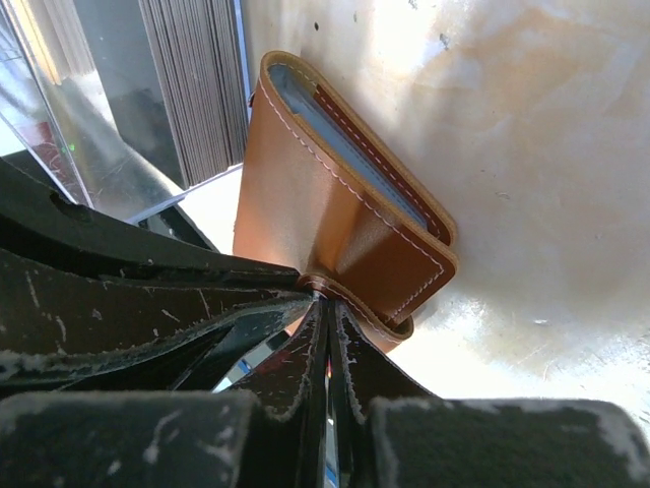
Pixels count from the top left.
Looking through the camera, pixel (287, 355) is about 3.8 inches away.
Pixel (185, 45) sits 5.1 inches from the camera.
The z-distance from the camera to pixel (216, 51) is 5.4 inches.
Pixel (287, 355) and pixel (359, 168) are 2.1 inches apart.
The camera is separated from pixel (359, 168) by 4.6 inches.
